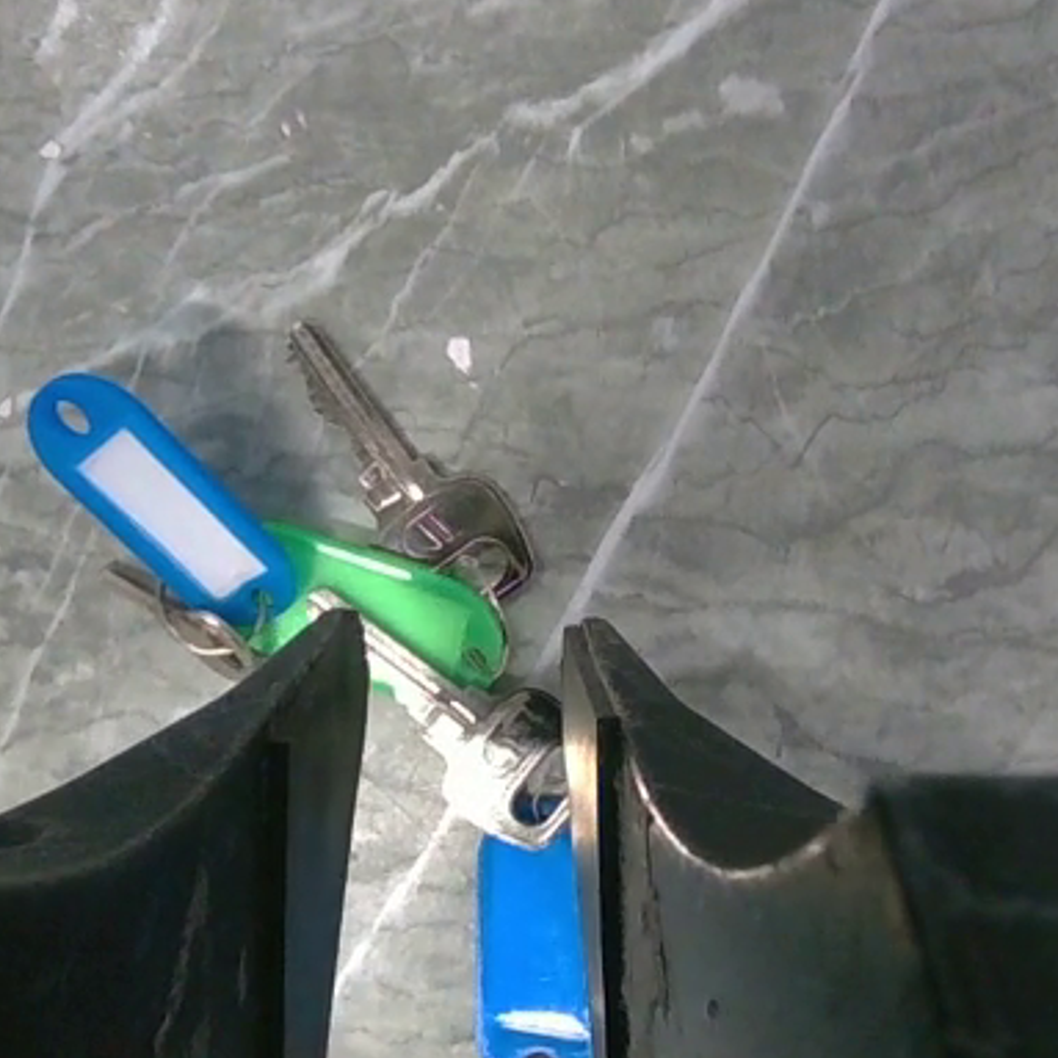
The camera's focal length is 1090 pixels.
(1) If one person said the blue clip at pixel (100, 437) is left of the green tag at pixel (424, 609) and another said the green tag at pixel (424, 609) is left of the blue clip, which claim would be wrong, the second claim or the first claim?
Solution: The second claim
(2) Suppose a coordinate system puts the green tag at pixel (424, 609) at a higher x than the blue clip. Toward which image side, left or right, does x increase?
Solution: Right
